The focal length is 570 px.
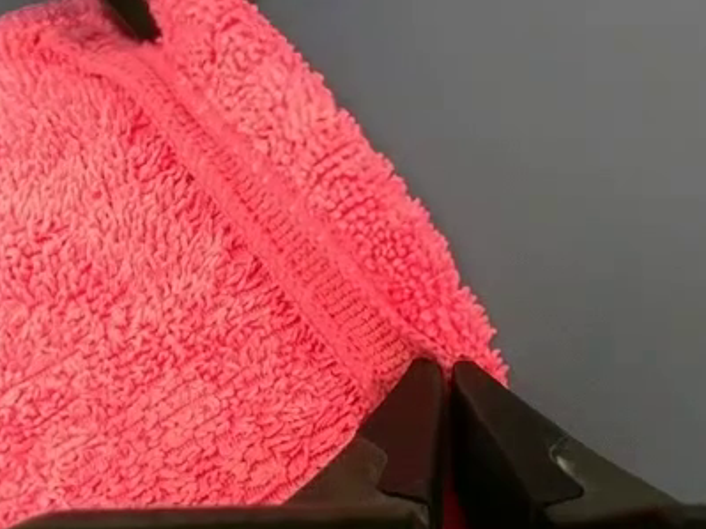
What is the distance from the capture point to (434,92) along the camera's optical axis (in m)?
0.123

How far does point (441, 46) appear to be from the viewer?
0.410 feet

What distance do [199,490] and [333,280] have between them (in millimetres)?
48

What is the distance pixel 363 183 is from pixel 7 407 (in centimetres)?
8.4

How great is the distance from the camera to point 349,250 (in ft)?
0.377

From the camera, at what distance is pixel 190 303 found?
4.59 inches

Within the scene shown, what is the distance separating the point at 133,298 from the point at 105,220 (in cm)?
1.8

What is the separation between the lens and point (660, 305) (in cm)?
11.0

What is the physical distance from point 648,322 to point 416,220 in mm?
51

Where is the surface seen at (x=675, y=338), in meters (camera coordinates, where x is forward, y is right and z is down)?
(0.109, 0.064, 0.015)

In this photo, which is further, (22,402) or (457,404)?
(22,402)

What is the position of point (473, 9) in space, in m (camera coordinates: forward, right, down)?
(0.126, 0.026, -0.056)

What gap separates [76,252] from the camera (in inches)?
4.76

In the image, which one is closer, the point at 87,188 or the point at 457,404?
the point at 457,404

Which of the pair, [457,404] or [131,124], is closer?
[457,404]

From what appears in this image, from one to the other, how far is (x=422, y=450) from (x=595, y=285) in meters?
0.062

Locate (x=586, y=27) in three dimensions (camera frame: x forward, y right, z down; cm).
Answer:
(12.3, 5.1, -5.1)

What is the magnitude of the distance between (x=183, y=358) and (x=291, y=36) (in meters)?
0.073

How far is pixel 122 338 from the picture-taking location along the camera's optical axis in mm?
117

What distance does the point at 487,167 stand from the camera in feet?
0.390

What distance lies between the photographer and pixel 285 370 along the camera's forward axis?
0.112 metres
